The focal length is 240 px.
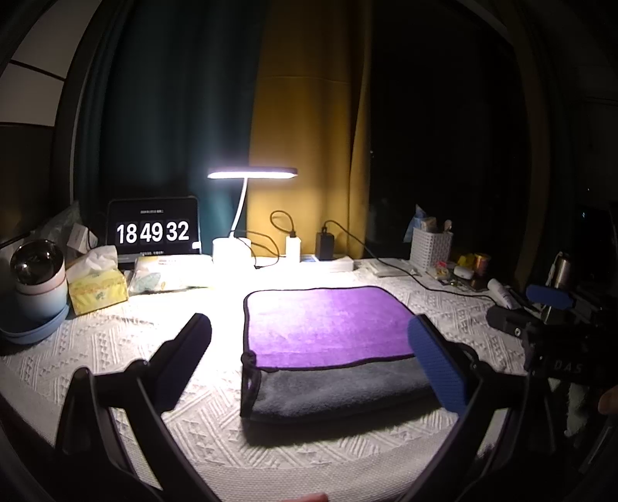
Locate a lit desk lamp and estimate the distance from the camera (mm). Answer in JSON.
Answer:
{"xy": [252, 173], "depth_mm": 387}

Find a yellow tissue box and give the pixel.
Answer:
[98,290]

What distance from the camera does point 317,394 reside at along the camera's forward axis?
0.21m

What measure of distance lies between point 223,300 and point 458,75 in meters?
1.09

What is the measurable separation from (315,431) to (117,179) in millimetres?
692

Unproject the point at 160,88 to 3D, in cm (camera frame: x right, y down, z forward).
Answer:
(-37.6, -41.2, 41.5)

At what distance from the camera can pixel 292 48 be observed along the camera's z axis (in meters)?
0.43

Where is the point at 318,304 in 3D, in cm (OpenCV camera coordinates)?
(2.1, 10.0, 42.6)

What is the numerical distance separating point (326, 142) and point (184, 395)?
574 millimetres

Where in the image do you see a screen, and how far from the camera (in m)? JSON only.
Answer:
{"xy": [153, 231], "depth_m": 0.475}

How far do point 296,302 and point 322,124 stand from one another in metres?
0.41

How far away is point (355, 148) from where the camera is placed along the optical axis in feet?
1.77

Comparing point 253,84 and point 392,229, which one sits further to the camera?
point 392,229

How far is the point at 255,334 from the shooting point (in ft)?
1.06

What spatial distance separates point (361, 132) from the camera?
518 mm

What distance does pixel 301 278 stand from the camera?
1.772 ft

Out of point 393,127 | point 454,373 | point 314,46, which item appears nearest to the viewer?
point 454,373

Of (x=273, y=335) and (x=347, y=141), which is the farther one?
(x=347, y=141)

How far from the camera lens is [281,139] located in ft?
1.73

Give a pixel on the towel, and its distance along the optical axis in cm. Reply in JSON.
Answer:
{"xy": [328, 328], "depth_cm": 35.3}

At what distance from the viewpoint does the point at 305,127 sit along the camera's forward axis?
517 millimetres
